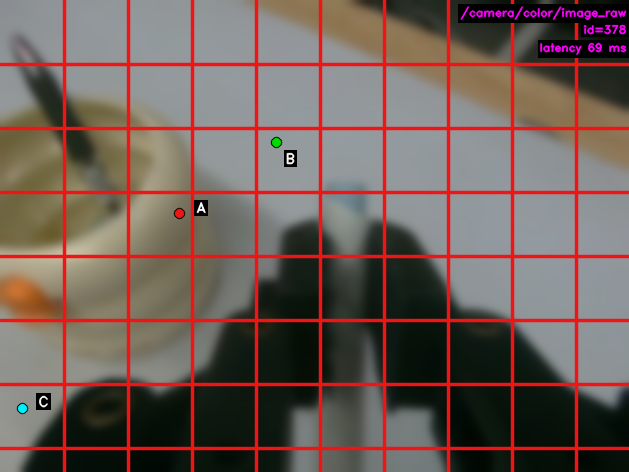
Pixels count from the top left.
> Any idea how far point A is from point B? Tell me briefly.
Approximately 154 mm.
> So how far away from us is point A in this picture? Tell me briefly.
Roughly 171 mm.
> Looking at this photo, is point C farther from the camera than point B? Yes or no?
No.
